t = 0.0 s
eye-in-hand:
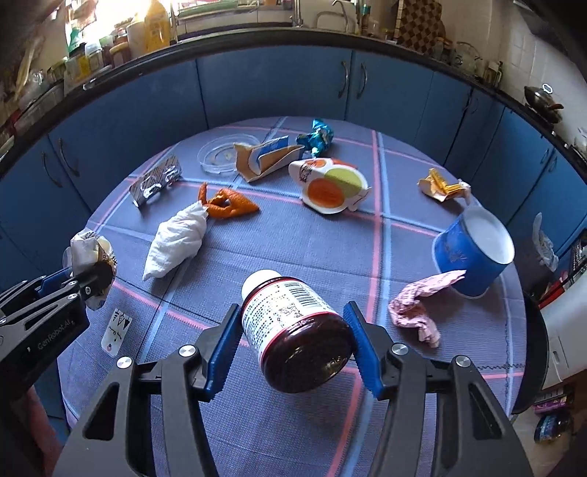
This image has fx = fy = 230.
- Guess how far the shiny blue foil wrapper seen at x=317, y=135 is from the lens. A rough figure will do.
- 256mm
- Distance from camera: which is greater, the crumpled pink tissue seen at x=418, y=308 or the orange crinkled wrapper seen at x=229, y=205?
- The orange crinkled wrapper
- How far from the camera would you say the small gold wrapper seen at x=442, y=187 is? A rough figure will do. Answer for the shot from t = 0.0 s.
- 241mm
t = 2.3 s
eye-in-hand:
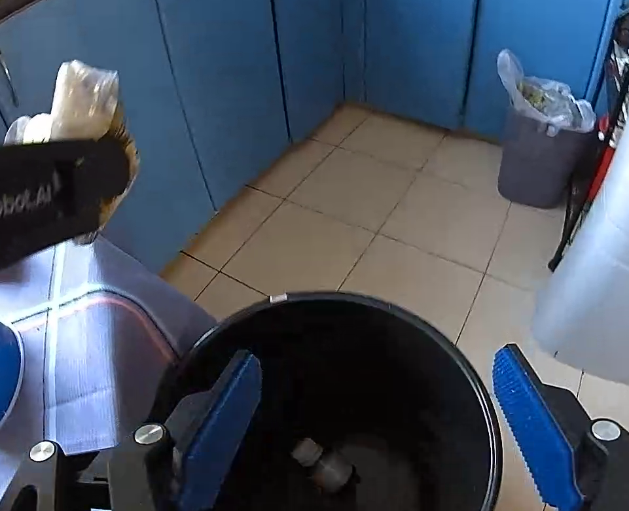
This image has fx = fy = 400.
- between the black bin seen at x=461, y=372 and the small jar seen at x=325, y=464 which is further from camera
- The small jar
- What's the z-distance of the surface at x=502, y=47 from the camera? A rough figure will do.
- 980mm
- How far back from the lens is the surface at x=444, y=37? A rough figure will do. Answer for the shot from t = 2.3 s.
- 1059mm
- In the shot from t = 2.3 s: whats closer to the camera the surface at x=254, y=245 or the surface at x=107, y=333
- The surface at x=107, y=333
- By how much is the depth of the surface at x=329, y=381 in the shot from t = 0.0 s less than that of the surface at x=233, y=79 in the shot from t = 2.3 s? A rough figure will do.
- 806mm
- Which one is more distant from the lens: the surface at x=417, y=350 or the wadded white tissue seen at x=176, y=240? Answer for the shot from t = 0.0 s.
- The wadded white tissue seen at x=176, y=240
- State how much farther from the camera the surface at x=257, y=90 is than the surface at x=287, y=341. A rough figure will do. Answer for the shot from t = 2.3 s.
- 715mm
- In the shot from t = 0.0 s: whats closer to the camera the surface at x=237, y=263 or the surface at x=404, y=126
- The surface at x=237, y=263
